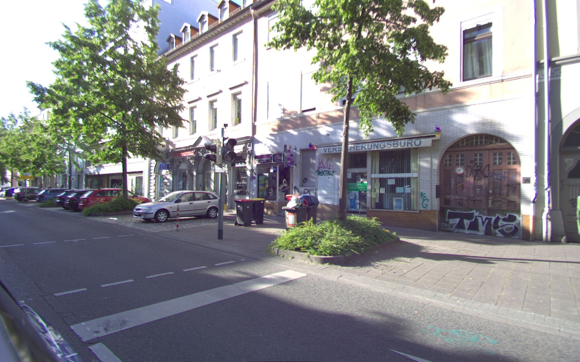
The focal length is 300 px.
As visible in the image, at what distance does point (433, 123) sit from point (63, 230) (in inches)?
564

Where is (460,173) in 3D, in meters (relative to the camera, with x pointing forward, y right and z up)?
(10.87, 6.30, 0.24)

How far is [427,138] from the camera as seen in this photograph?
11.1 metres

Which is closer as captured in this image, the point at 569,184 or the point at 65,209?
the point at 569,184

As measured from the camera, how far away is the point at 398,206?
39.4 feet

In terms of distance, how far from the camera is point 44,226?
40.5 ft

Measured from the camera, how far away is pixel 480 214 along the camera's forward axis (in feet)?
34.2

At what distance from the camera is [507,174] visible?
9.94m

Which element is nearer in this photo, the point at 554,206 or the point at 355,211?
the point at 554,206

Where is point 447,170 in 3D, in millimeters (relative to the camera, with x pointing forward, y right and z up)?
(11142, 5995, 351)

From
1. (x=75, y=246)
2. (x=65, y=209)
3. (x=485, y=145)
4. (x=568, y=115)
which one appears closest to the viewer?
(x=75, y=246)

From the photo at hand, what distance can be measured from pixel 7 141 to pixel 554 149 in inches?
2093

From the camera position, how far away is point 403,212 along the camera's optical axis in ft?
38.9

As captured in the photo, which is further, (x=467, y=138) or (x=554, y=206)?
(x=467, y=138)

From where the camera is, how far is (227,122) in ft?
64.2

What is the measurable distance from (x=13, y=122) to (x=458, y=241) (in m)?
62.4

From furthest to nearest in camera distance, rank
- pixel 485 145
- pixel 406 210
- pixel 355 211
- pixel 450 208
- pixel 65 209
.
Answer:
1. pixel 65 209
2. pixel 355 211
3. pixel 406 210
4. pixel 450 208
5. pixel 485 145

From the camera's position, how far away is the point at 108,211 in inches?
649

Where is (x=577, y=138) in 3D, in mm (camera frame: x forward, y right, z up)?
(8882, 8610, 1174)

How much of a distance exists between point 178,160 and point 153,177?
4373 mm

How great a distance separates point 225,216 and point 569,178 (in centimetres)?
1450

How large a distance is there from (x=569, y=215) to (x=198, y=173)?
19.5 meters

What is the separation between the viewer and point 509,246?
28.0 ft
